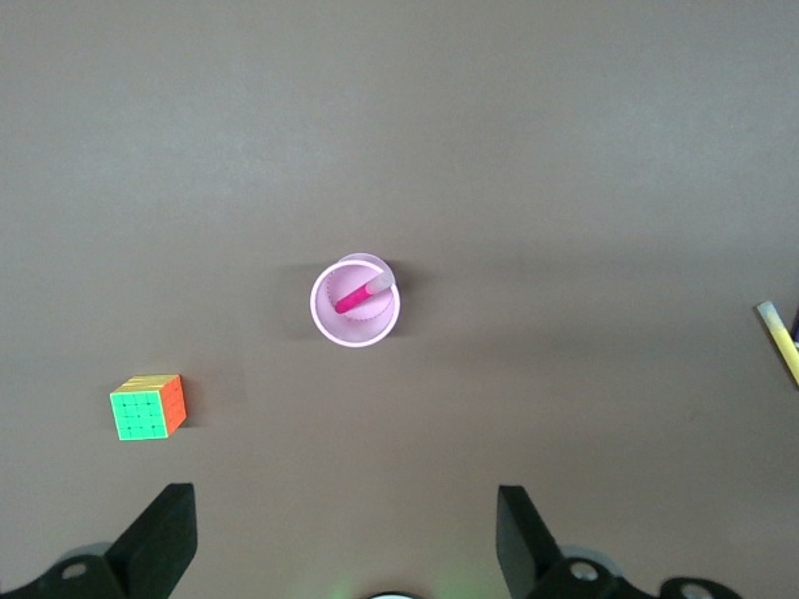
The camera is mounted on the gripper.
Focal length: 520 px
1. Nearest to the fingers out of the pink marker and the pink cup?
pink marker
